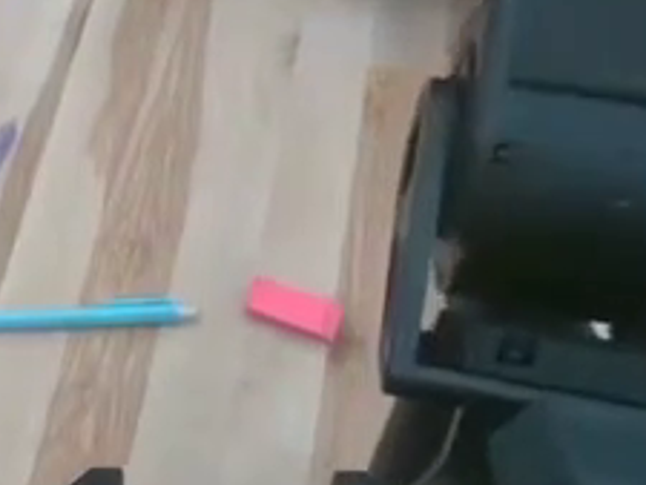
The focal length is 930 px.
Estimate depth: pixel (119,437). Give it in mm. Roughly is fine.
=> Around 451 millimetres
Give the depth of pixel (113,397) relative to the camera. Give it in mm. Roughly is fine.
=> Around 461 millimetres
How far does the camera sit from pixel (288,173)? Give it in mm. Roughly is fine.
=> Around 546 millimetres
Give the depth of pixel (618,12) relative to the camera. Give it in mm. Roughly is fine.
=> Around 201 millimetres
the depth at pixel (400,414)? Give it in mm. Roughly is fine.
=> Around 231 millimetres
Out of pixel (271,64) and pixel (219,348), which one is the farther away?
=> Pixel (271,64)
